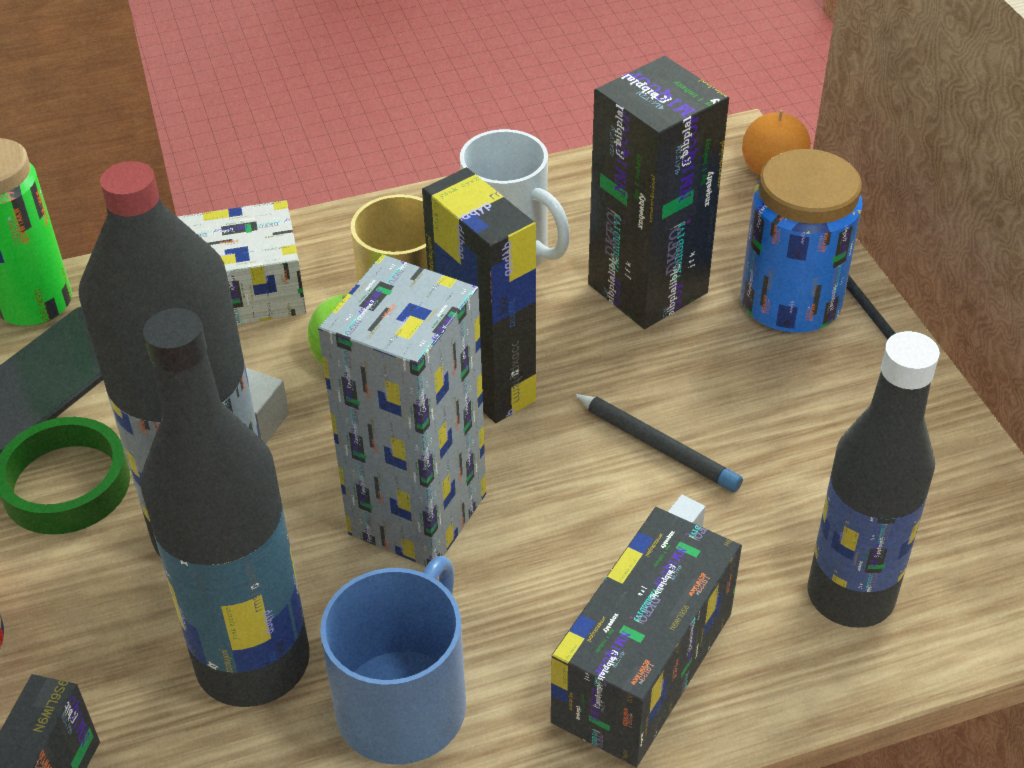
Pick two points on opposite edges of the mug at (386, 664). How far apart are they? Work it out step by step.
Real size ≈ 8.0 cm
Endpoints: (328, 673), (462, 654)
Apparent size = √((462 − 328)² + (673 − 654)²) = 135 px
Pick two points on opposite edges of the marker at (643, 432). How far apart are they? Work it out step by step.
Real size ≈ 14.7 cm
Endpoints: (576, 394), (740, 486)
Apparent size = √((740 − 576)² + (486 − 394)²) = 188 px
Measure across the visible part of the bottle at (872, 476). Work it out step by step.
Real size ≈ 5.8 cm
Endpoints: (832, 467), (927, 490)
Apparent size = √((927 − 832)² + (490 − 467)²) = 98 px
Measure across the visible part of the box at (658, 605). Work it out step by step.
Real size ≈ 15.3 cm
Endpoints: (578, 736), (706, 529)
Apparent size = √((706 − 578)² + (736 − 529)²) = 243 px
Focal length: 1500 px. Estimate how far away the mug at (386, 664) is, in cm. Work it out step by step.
Distance = focal length × real size / apparent size = 1500 × 8.0 / 135 = 88.9 cm
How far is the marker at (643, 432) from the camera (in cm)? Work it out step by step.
Distance = focal length × real size / apparent size = 1500 × 14.7 / 188 = 117.3 cm
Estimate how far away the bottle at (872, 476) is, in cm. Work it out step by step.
Distance = focal length × real size / apparent size = 1500 × 5.8 / 98 = 88.8 cm
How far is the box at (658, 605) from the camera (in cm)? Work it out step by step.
Distance = focal length × real size / apparent size = 1500 × 15.3 / 243 = 94.4 cm
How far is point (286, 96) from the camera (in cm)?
300.2
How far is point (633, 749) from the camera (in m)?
0.919
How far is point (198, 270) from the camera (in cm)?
88.3
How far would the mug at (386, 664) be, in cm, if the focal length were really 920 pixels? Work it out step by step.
Distance = focal length × real size / apparent size = 920 × 8.0 / 135 = 54.5 cm
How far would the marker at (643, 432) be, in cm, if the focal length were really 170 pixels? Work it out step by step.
Distance = focal length × real size / apparent size = 170 × 14.7 / 188 = 13.3 cm
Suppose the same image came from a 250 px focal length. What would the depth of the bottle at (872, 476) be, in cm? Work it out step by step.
Distance = focal length × real size / apparent size = 250 × 5.8 / 98 = 14.8 cm
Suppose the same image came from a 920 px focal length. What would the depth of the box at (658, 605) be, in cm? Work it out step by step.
Distance = focal length × real size / apparent size = 920 × 15.3 / 243 = 57.9 cm
